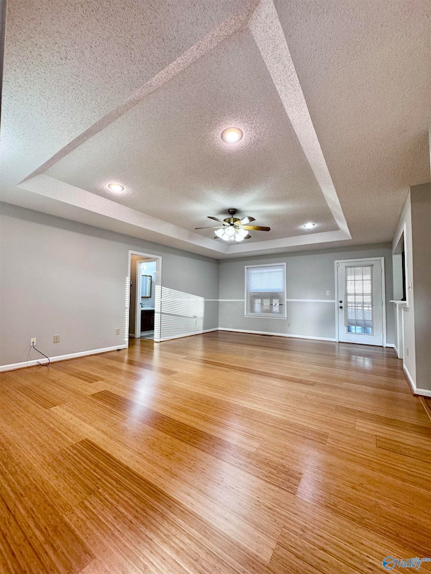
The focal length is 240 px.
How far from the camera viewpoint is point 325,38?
1.20m

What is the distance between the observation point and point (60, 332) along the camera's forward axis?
3.94 m

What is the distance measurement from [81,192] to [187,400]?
10.5 ft

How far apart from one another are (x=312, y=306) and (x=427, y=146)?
4.59 m

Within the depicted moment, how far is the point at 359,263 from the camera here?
5.63 metres

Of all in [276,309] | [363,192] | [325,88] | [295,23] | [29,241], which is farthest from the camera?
[276,309]

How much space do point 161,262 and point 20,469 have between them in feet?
15.0

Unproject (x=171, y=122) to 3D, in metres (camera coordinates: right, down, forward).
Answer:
(-0.37, -1.39, 2.02)

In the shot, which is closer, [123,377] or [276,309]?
[123,377]

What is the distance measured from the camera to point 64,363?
3777mm

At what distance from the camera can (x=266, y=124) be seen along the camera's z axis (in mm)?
2014

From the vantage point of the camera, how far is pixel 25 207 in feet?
11.6

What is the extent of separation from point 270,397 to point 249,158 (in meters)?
2.60

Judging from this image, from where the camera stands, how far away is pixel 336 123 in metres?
1.76

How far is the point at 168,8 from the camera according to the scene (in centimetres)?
108

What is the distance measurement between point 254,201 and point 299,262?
10.7 feet

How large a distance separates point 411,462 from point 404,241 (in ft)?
10.1

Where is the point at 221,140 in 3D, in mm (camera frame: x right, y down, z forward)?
(54, -1381, 2244)

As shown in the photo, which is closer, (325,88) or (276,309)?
(325,88)

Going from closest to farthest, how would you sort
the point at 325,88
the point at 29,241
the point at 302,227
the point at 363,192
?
the point at 325,88 < the point at 363,192 < the point at 29,241 < the point at 302,227

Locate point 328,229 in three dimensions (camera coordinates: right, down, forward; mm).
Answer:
(2445, -1255, 5172)

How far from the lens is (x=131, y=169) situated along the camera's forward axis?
2.82 meters

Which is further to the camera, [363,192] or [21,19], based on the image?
[363,192]
